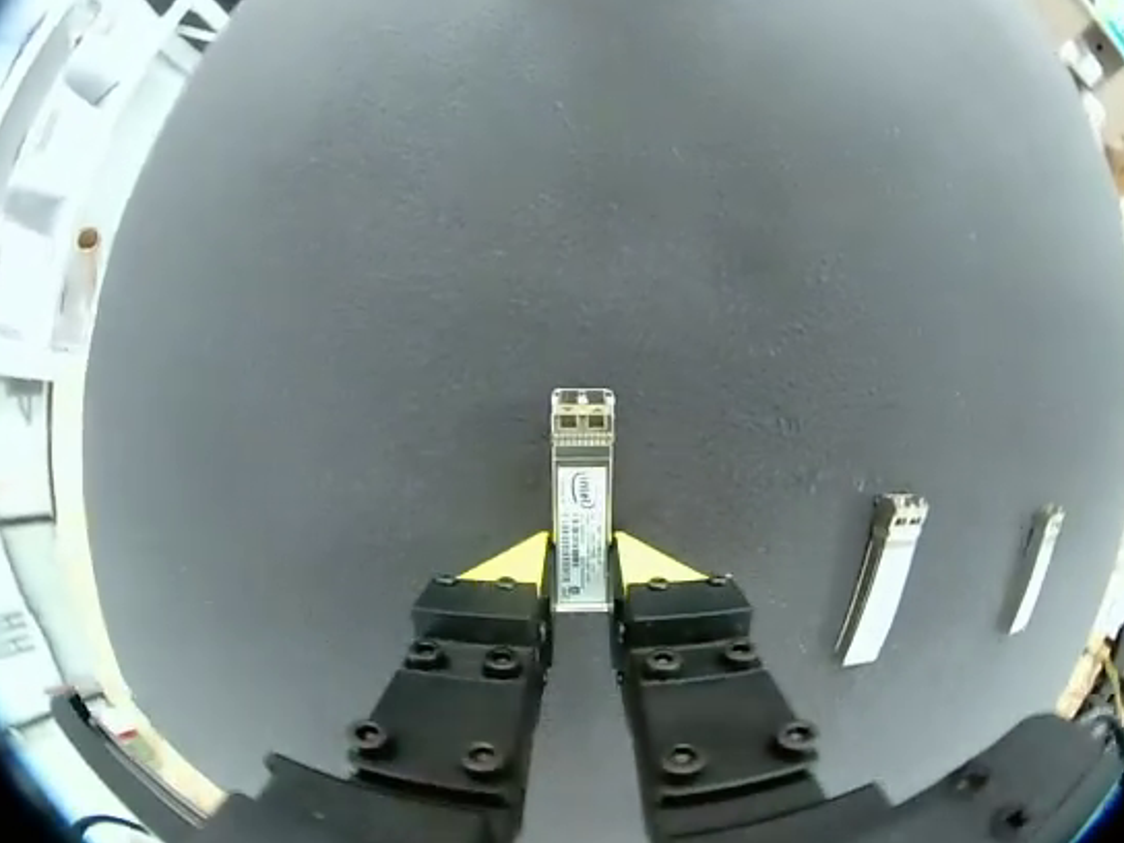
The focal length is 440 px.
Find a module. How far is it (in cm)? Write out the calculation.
Pixel: (581, 515)
Endpoints: (552, 501), (612, 501)
Size in the image = 612 - 552 = 60 px
Real size: about 1.4 cm
Distance from the camera = focal length * real size / size in the image = 440 * 1.4 / 60 = 10.3 cm
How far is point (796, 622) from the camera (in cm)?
10.1
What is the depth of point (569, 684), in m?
0.103
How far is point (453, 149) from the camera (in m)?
0.121
